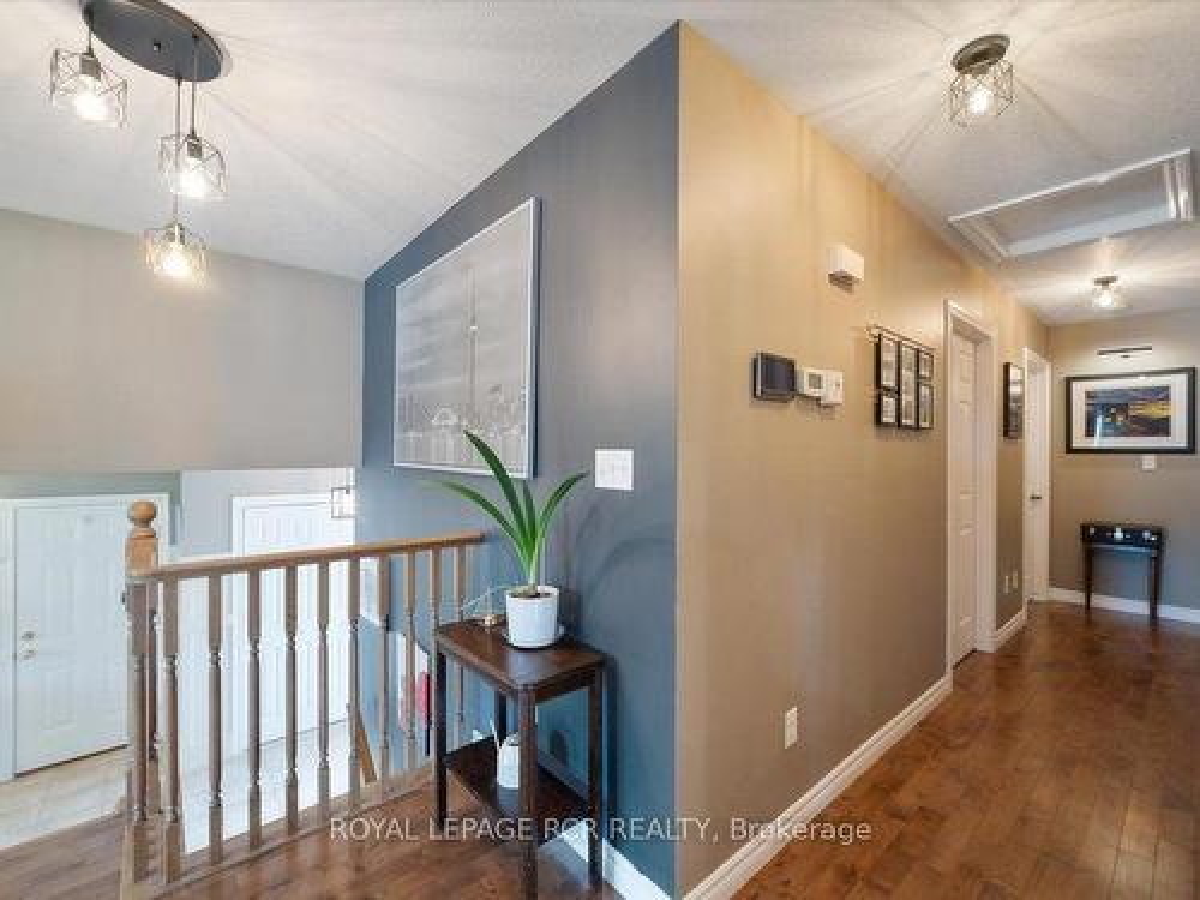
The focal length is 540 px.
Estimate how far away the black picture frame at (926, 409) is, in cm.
252.0
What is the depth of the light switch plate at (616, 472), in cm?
159.4
